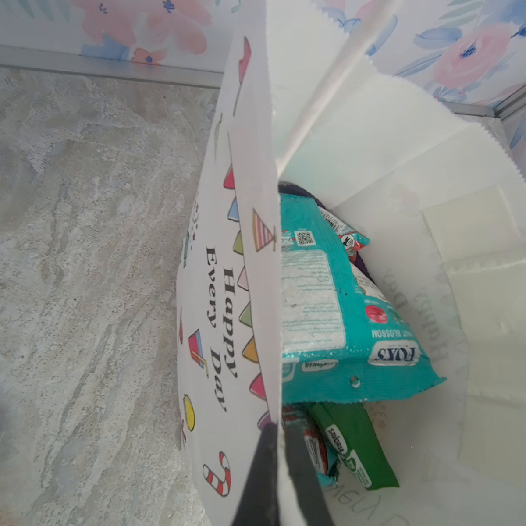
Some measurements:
By my estimate, the green packet at 343,422 is 7.2 in from the camera.
In this image, the teal packet at 352,353 sits on the gripper's right.
The arm's lateral step to align the jaws with the green packet at 343,422 is 1.4 in right.
